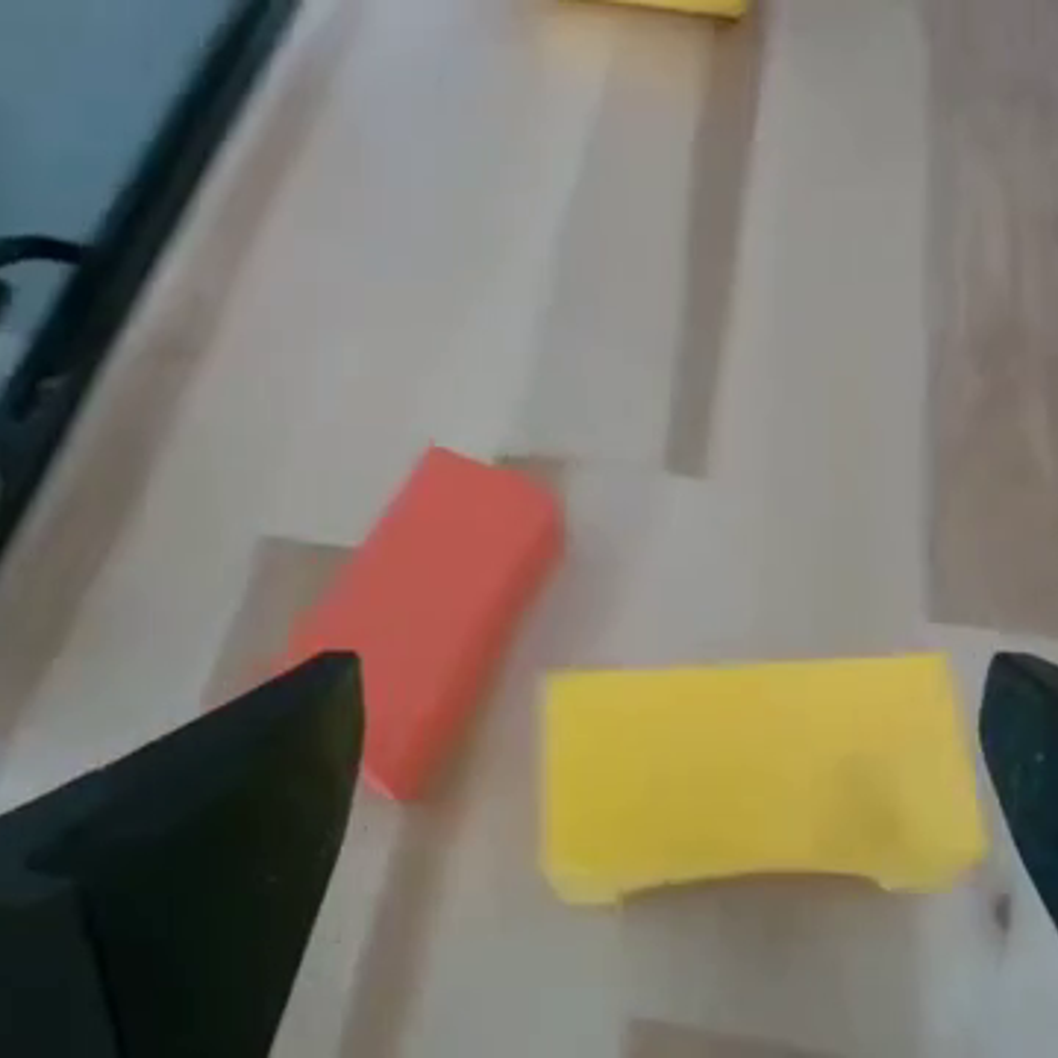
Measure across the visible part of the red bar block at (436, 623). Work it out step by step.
Actual size ≈ 3.2 cm
Edge pixels: (345, 569), (496, 660)
Apparent size = √((496 - 345)² + (660 - 569)²) = 176 px
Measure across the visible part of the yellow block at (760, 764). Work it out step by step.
Actual size ≈ 2.9 cm
Edge pixels: (756, 666), (765, 871)
Apparent size = √((765 - 756)² + (871 - 666)²) = 205 px
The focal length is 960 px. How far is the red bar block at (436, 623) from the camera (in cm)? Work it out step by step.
Distance = focal length · actual size / apparent size = 960 · 3.2 / 176 = 17.5 cm
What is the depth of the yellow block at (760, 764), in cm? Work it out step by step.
Distance = focal length · actual size / apparent size = 960 · 2.9 / 205 = 13.6 cm
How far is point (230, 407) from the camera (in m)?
0.213
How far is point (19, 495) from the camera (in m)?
0.200
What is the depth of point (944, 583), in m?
0.179
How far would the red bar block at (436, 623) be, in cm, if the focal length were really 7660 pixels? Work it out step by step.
Distance = focal length · actual size / apparent size = 7660 · 3.2 / 176 = 139.3 cm
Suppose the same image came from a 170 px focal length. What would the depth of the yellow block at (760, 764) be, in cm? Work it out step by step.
Distance = focal length · actual size / apparent size = 170 · 2.9 / 205 = 2.4 cm
